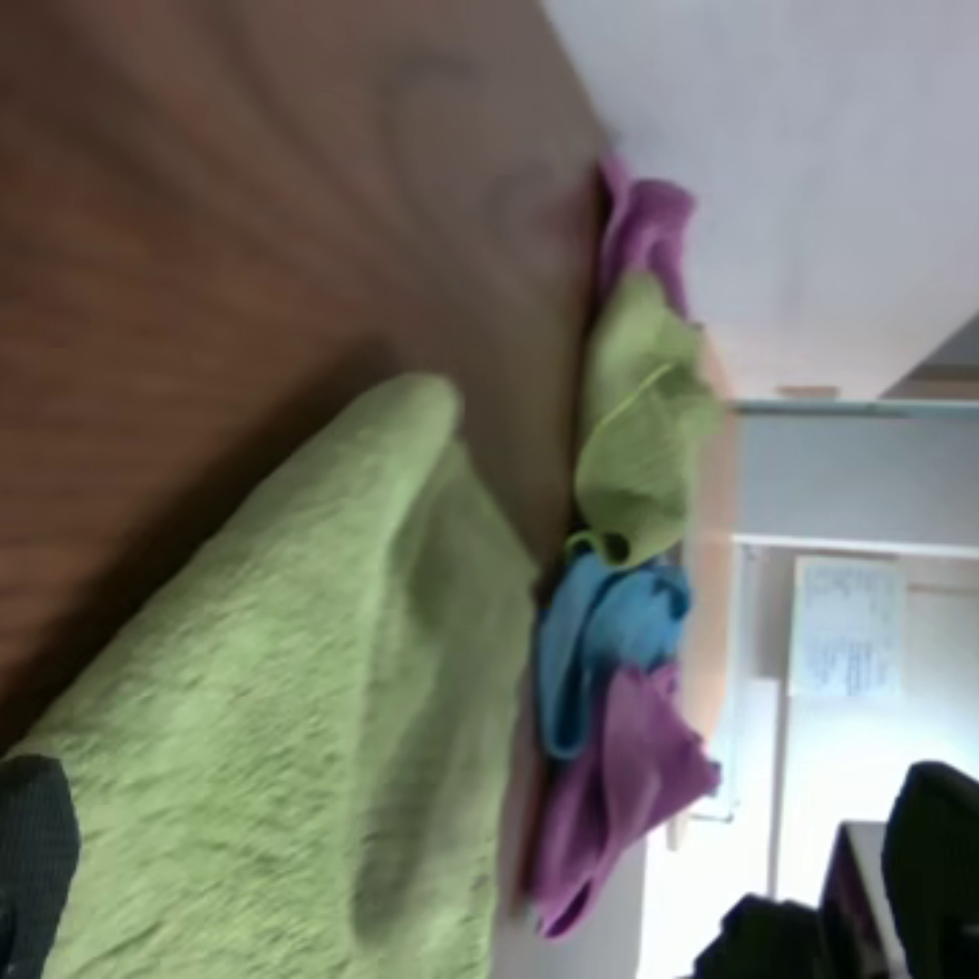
Lateral offset, tool tip to the green cloth near (648,403)? Round it. Answer in a sentence. -> Relative to the jaws, the side-to-side position of the green cloth near (648,403) is 10 cm right.
To center the gripper on the blue cloth near (613,615), go left or right? Answer in a sentence. -> From the hand's current position, the blue cloth near (613,615) is to the right.
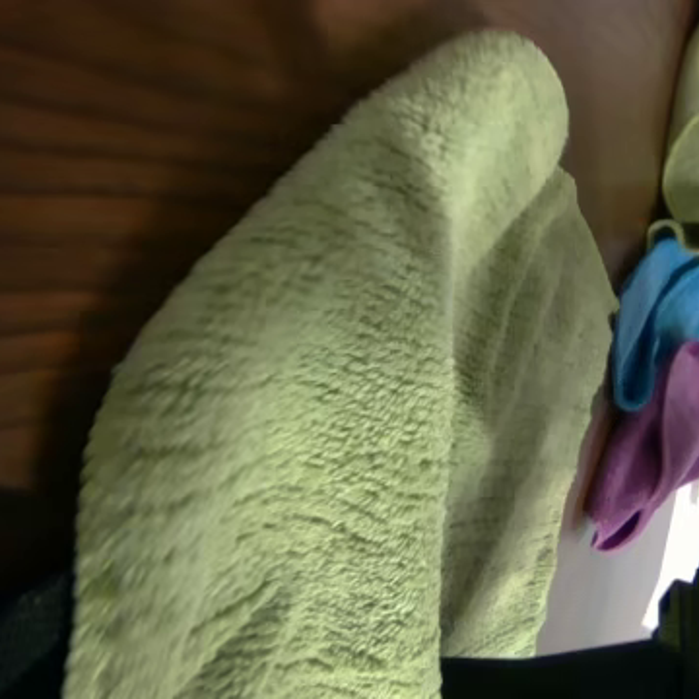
Lateral offset, tool tip to the purple cloth near (676,439)? Round it. Answer in a sentence. -> Relative to the jaws, the side-to-side position of the purple cloth near (676,439) is 19 cm right.
To center the gripper on the blue cloth near (690,294), go left or right? Answer in a sentence. -> From the hand's current position, the blue cloth near (690,294) is to the right.
